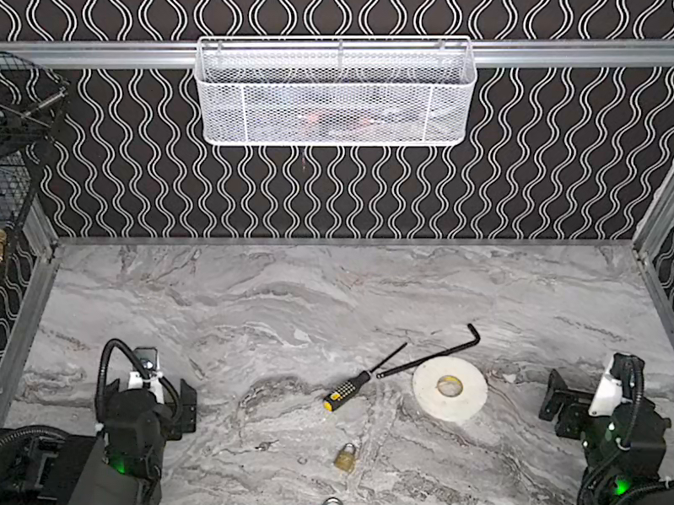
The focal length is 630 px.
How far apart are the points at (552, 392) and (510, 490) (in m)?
0.17
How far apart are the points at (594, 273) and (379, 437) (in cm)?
54.4
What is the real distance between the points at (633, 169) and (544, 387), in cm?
44.4
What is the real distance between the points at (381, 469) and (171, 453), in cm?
31.6
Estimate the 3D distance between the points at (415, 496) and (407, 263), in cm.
45.6
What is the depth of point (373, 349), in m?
1.07
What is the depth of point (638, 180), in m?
1.15
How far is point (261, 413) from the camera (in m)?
0.99
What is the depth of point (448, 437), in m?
0.97
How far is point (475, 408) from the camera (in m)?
0.99
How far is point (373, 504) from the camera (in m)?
0.90
